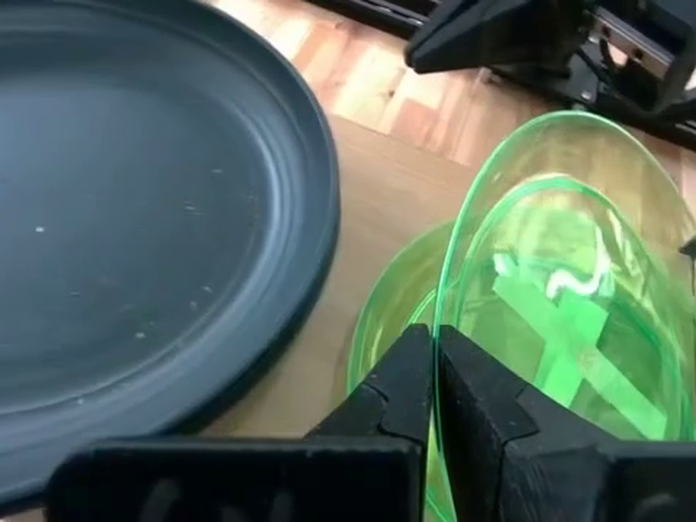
**Quick one: the grey plates located at [87, 234] or pixel [460, 105], which is farther out from the camera?**
Pixel [460, 105] is deeper.

**For this image, is the camera closer to pixel [341, 171] or not, when compared with pixel [109, 485]? Write 1 for yes and 0 for no.**
0

**does pixel [360, 150] sit closer to the lens than pixel [296, 181] does
Write 1 for yes and 0 for no.**
0

**Tell me how far it is between pixel [296, 181] and the grey plates located at [87, 234].**
Approximately 73 mm.

